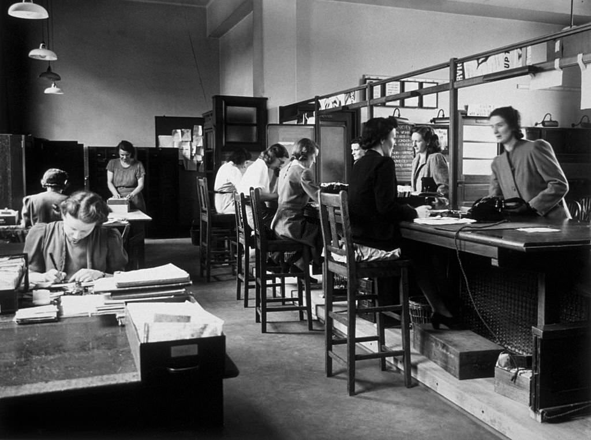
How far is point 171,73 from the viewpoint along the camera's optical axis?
450 inches

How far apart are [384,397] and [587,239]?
1374 mm

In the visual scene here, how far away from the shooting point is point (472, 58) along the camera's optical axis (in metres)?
4.26

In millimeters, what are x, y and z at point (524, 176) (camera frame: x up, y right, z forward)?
(300, 1568, 3965)

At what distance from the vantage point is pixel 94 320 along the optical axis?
2.17m

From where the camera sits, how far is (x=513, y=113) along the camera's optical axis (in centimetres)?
395

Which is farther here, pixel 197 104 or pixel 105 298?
pixel 197 104

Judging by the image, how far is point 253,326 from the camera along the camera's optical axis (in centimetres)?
479

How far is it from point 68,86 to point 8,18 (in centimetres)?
151

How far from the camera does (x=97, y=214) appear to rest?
9.78 ft

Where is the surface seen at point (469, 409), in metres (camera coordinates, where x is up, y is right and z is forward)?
(-0.97, 0.90, 2.99)

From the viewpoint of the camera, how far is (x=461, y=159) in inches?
350

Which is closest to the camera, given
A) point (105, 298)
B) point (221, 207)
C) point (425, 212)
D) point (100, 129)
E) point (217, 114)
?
point (105, 298)

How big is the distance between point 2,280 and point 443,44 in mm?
8741

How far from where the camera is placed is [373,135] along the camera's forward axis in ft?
12.3

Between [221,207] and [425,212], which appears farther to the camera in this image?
[221,207]

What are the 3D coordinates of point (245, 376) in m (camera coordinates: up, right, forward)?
(-0.98, -0.31, 3.63)

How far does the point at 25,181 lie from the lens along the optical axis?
7281 mm

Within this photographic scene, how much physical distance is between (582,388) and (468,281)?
3.68 feet

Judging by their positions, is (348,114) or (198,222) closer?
(348,114)

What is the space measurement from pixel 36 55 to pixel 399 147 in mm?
5382

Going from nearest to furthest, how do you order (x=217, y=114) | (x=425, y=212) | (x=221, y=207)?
(x=425, y=212), (x=221, y=207), (x=217, y=114)

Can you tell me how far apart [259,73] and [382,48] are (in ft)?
6.97
